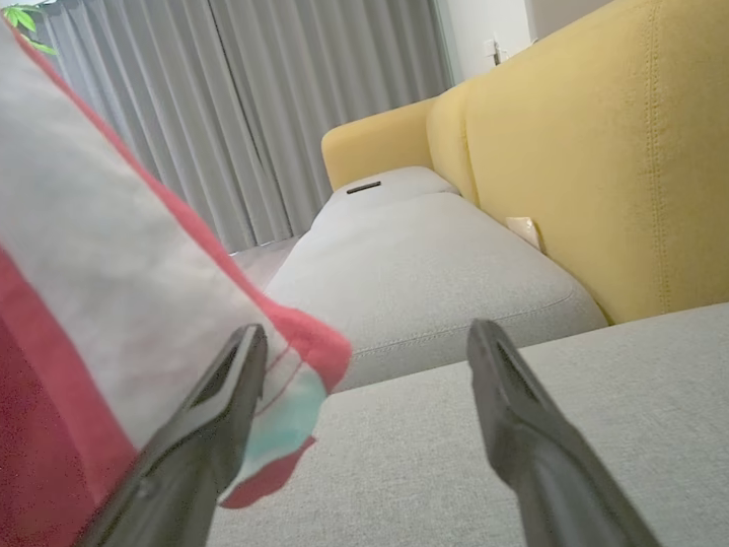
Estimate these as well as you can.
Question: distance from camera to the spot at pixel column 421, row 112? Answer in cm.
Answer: 280.4 centimetres

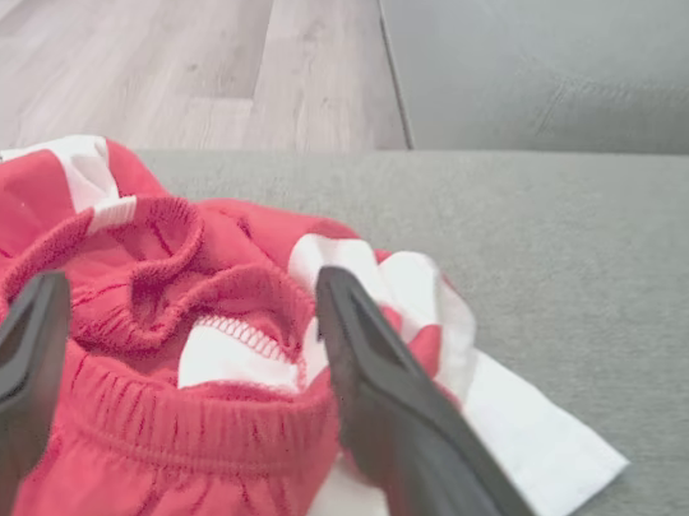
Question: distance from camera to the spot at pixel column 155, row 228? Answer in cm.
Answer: 22.8 centimetres

